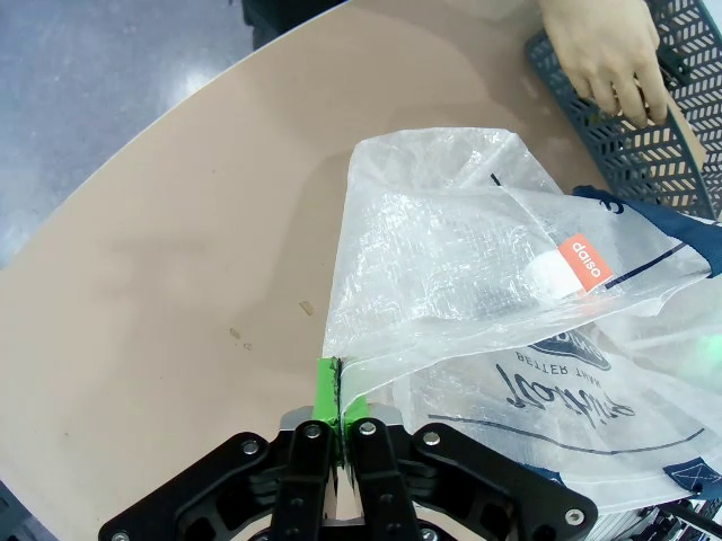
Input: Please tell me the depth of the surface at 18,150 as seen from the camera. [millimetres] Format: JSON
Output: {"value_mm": 944}
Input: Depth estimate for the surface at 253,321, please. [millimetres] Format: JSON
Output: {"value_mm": 309}
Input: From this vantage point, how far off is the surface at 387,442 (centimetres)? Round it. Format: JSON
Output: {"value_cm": 10}
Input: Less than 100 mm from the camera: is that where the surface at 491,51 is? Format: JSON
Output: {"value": false}
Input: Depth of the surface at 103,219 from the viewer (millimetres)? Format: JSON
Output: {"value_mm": 276}
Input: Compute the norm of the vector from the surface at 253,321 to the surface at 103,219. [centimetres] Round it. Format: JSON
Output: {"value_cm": 15}
